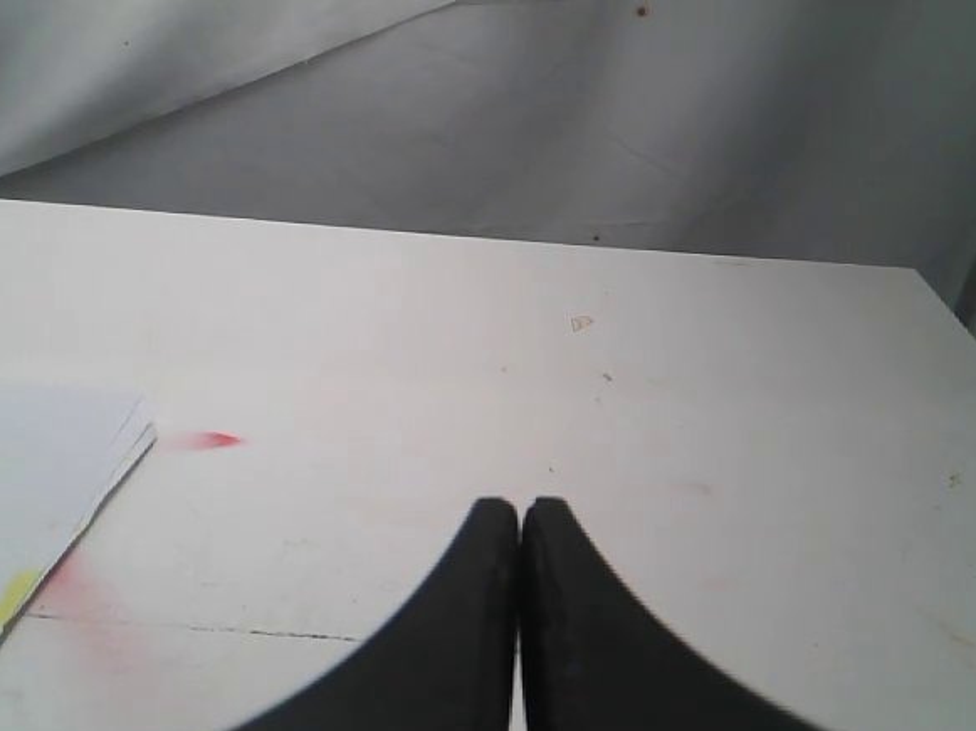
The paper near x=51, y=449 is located 37.1cm from the end effector's fingertips.
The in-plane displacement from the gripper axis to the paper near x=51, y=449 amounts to 22.4cm to the left and 10.8cm down.
